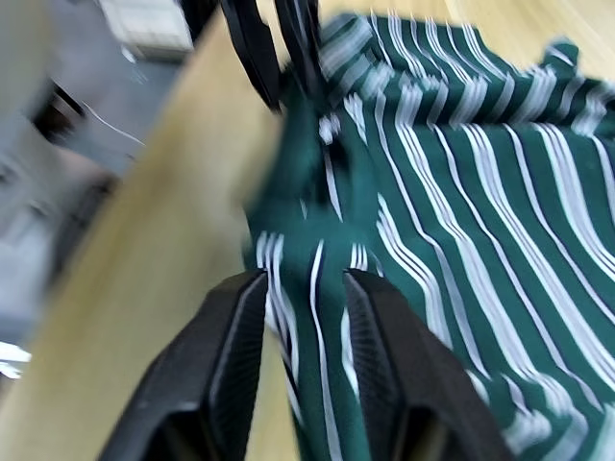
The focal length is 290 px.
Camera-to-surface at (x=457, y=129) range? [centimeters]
19.6
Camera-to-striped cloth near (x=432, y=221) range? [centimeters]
16.4
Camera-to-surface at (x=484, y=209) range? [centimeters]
17.1
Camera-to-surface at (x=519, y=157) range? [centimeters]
18.0
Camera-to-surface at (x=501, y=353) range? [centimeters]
13.1
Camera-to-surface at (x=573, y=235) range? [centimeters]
16.3
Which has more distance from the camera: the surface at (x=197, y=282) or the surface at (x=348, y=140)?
surface at (x=348, y=140)
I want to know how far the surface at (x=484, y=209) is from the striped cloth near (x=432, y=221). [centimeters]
3.5
